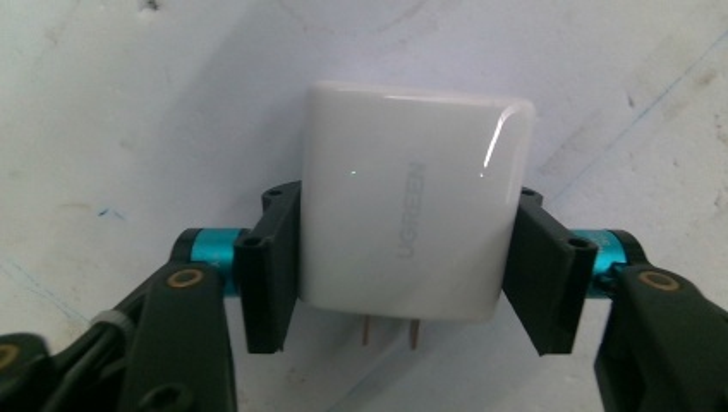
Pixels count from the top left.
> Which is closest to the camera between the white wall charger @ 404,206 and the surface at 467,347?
the white wall charger @ 404,206
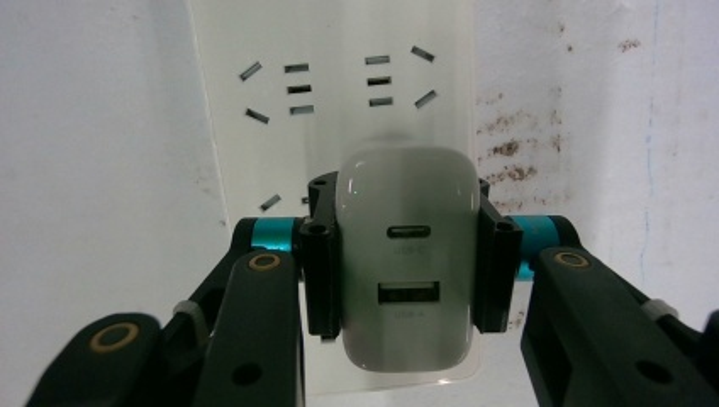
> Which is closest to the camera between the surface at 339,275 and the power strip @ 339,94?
the surface at 339,275
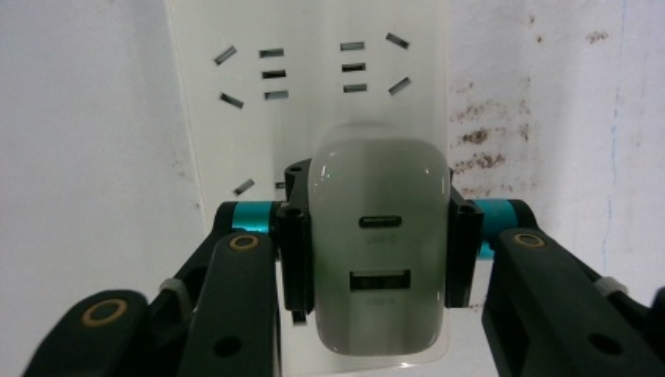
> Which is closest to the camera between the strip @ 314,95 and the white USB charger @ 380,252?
the white USB charger
